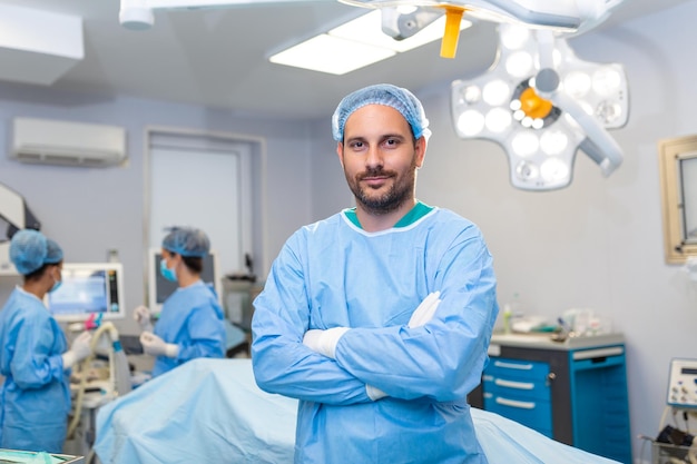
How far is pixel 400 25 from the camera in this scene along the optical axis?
2088 millimetres

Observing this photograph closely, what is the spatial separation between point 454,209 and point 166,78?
2.07 metres

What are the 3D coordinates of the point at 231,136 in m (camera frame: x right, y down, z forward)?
(-0.92, -0.75, 5.40)

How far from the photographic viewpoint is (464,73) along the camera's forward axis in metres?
4.45

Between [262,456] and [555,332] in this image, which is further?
[555,332]

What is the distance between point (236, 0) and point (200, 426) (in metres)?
1.47

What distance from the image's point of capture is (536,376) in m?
3.45

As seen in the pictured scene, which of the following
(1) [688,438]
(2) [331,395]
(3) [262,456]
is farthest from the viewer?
(1) [688,438]

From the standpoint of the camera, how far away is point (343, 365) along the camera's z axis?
4.18 feet

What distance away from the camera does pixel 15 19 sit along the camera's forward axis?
3379 millimetres

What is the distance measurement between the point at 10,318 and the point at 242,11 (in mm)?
1746

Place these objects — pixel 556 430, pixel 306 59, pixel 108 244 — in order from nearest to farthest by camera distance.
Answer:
pixel 556 430 < pixel 306 59 < pixel 108 244

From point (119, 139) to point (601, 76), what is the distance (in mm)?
3176

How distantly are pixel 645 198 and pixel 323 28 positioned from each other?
1.86 metres

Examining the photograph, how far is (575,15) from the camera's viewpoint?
4.66 ft

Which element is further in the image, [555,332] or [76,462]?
[555,332]

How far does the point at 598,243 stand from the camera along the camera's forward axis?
3.72 m

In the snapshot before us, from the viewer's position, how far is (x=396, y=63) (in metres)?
4.22

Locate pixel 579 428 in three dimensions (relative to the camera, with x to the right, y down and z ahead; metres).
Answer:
(1.13, 0.96, 3.38)

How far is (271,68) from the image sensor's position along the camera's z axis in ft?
14.2

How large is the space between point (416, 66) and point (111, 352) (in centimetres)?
244

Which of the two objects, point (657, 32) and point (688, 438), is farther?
point (657, 32)

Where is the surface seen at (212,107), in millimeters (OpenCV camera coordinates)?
(-1049, -959, 5312)
